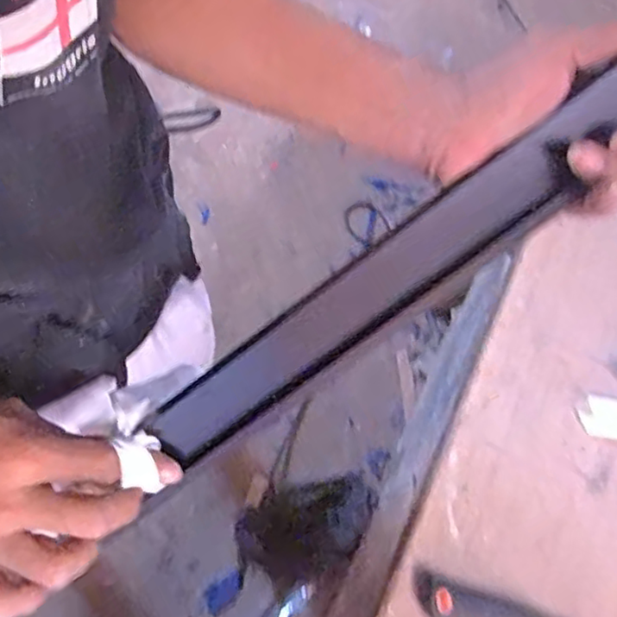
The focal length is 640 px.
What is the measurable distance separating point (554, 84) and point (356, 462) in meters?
1.09

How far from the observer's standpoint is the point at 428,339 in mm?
1421

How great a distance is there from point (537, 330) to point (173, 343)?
1.202ft

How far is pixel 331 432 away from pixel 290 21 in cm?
108.6

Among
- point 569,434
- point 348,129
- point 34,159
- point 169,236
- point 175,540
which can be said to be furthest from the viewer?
point 175,540

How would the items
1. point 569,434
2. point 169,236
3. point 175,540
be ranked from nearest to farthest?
1. point 169,236
2. point 569,434
3. point 175,540

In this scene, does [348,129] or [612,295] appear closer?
[348,129]

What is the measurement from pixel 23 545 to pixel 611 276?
0.60 meters

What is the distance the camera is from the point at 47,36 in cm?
26.6

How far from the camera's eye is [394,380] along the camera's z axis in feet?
4.65

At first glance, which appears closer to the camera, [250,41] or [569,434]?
[250,41]

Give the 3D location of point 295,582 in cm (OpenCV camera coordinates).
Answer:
(-2.8, 49.6, 124.6)

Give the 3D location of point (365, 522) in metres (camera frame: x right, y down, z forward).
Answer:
(0.104, 0.394, 1.268)

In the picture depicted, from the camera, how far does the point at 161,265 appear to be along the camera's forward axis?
495 millimetres

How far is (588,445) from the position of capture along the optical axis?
61.9 centimetres

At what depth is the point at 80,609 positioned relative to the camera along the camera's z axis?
1217 millimetres

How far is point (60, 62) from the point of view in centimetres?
28.7

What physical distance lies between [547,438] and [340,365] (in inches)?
32.35

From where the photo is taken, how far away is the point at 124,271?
44.9cm

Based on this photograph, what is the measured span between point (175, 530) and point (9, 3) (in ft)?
3.91

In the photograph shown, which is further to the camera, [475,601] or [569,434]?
[569,434]

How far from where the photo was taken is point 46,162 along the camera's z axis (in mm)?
331

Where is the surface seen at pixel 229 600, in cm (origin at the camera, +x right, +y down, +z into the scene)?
(-15.0, 53.0, 124.9)
